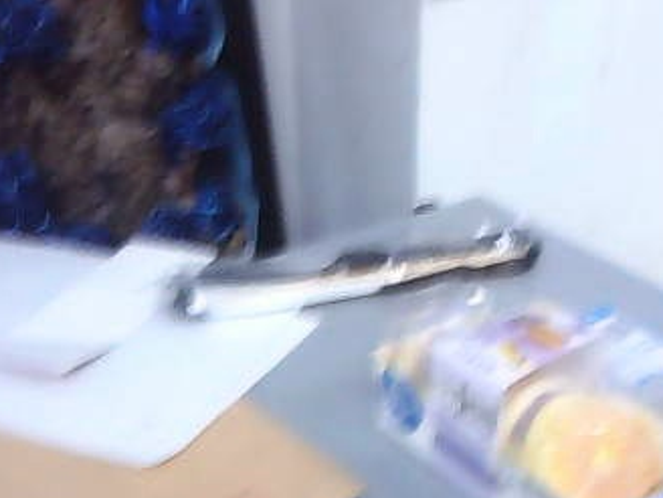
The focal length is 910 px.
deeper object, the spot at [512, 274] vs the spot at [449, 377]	The spot at [512, 274]
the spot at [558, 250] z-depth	0.568 meters
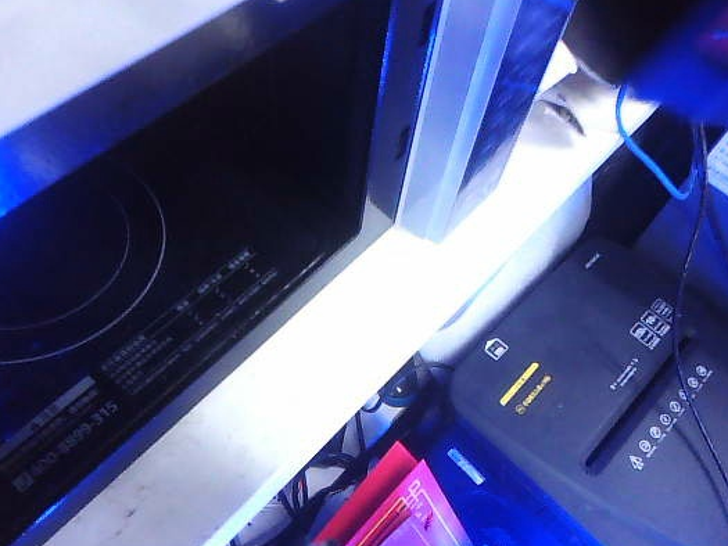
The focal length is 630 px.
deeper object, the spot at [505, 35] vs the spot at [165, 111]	The spot at [505, 35]
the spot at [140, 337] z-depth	0.362 meters
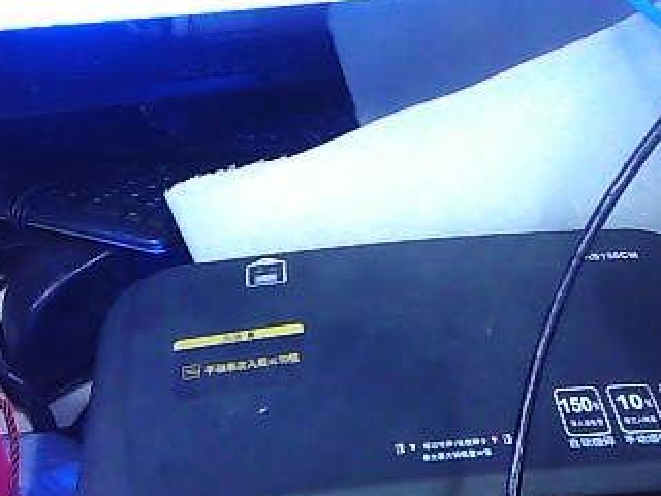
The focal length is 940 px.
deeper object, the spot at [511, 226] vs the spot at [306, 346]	The spot at [511, 226]
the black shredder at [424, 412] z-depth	0.442 meters
